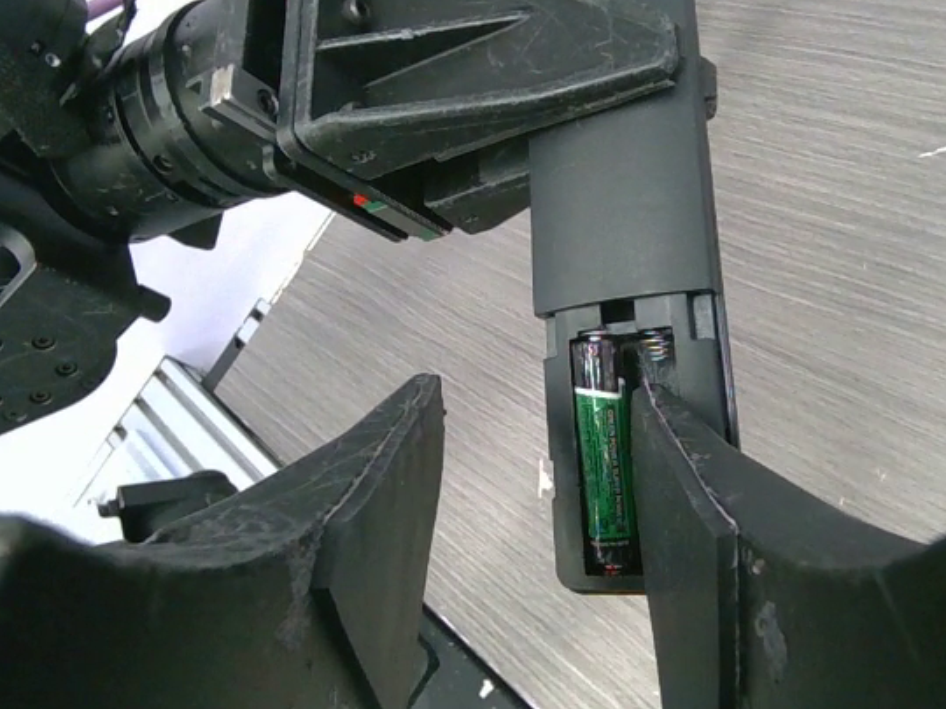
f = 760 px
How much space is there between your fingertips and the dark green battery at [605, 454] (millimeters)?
Roughly 19 mm.
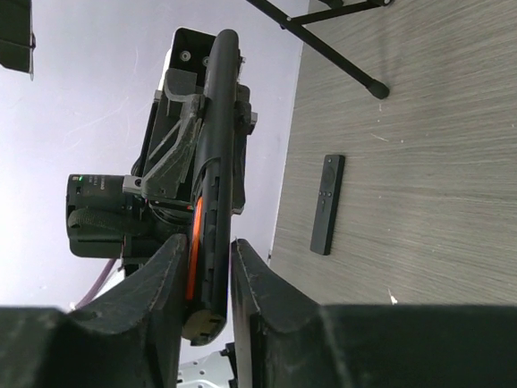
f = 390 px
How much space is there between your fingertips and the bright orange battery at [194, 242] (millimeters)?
Roughly 15 mm.
